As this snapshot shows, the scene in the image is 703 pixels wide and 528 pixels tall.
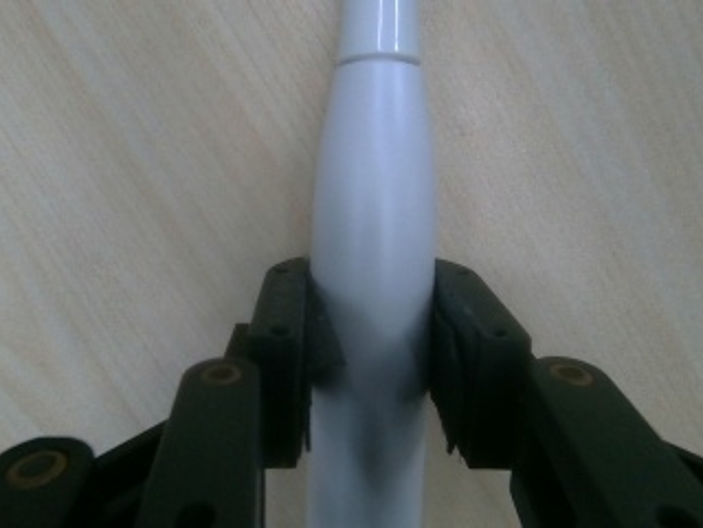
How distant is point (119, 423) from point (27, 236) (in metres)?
0.052

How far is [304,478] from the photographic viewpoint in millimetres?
110

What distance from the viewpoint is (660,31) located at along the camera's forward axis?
0.352 ft

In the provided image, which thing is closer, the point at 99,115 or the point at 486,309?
the point at 486,309

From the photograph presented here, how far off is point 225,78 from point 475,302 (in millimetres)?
72

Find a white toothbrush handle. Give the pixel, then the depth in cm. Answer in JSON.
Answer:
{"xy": [374, 221], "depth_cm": 8.1}

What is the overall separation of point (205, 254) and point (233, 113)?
33mm

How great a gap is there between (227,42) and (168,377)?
0.265 feet

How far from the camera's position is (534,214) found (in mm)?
114

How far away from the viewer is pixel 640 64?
10.9 centimetres

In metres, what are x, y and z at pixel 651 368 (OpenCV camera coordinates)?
(0.075, 0.026, 0.123)

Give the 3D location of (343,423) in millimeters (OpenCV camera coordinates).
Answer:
(-2, 28, 85)

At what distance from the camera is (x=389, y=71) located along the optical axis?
0.080 meters

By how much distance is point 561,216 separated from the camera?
0.115 meters

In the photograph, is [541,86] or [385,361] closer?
[385,361]

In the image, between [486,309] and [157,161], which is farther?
[157,161]

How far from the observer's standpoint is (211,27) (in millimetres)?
102

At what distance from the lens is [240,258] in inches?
4.43
